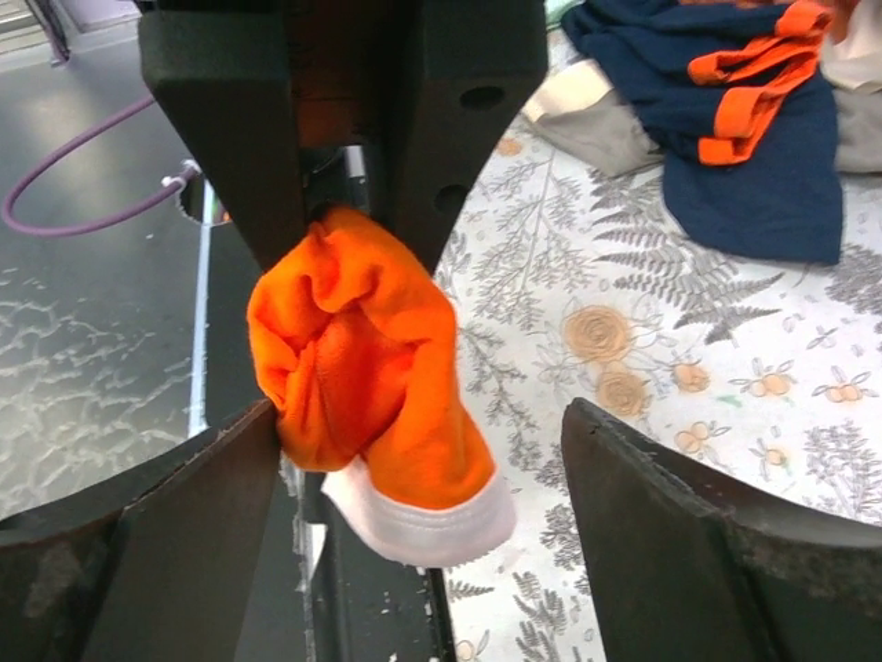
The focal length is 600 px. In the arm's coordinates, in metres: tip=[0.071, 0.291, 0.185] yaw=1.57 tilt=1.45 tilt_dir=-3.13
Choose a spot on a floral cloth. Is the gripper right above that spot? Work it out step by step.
Floral cloth: at (808, 373)
Where the gripper would land: (418, 411)
Offset right in the picture ≈ 0.186 m
Offset up in the picture ≈ 0.094 m
Picture right, in the arm's axes = (cos(yaw), sin(yaw)) = (cos(1.57), sin(1.57)) = (0.001, 1.000)
Picture up, in the arm's axes = (-sin(yaw), cos(yaw)) = (-1.000, 0.001)
Move = offset right × picture right + offset up × picture up = 0.186 × (0.001, 1.000) + 0.094 × (-1.000, 0.001) = (-0.094, 0.186) m
New position = tip + move = (0.071, 0.291) + (-0.094, 0.186) = (-0.023, 0.477) m
Length of the move = √((-0.094)² + 0.186²) = 0.208 m
Lined up (within 0.02 m)? 0.208 ≥ 0.02, so no
